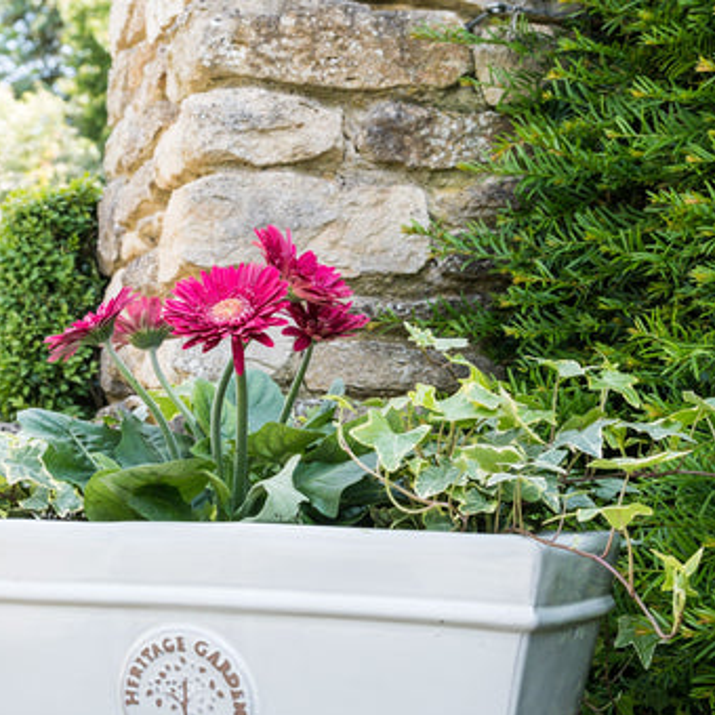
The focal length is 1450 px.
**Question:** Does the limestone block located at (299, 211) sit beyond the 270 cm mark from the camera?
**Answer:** No.

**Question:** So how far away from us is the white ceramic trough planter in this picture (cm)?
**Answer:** 95

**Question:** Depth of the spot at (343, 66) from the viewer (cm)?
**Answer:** 143

